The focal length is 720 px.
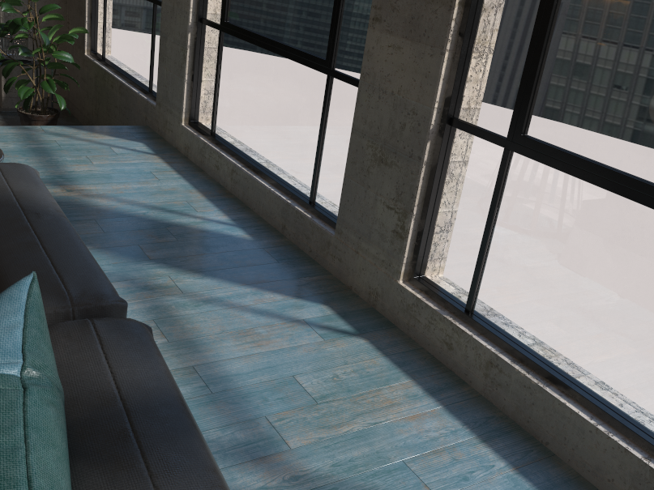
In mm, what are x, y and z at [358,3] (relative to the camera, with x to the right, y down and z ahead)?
(129, -986, 2919)

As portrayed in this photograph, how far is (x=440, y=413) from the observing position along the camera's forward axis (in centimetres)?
229

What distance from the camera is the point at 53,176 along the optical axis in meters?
3.77

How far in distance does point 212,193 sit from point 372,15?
1515 mm

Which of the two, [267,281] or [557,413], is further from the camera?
[267,281]

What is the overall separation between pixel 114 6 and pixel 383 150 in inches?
145

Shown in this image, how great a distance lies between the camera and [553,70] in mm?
2139

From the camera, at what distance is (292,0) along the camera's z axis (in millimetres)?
3349

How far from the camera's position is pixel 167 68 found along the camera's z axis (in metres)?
4.56

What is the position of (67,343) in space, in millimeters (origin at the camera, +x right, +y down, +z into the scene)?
(-405, 154, 1123)

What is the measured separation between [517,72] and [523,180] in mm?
339

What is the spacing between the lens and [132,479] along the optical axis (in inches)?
34.3

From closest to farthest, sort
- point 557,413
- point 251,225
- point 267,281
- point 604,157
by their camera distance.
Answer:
point 604,157 < point 557,413 < point 267,281 < point 251,225

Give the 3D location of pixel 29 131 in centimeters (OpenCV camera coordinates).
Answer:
(-184, -70, 443)

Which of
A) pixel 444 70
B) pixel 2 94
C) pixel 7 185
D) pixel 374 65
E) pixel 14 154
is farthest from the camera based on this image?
pixel 2 94

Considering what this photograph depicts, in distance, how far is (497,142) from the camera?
7.69ft

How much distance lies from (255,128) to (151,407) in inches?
114

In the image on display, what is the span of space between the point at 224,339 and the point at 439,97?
3.70 ft

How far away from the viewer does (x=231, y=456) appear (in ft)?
6.44

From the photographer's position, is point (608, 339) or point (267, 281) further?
point (267, 281)

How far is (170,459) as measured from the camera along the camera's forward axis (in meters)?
0.91

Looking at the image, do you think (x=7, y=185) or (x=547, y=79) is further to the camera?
(x=547, y=79)

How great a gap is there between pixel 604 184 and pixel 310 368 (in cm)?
110
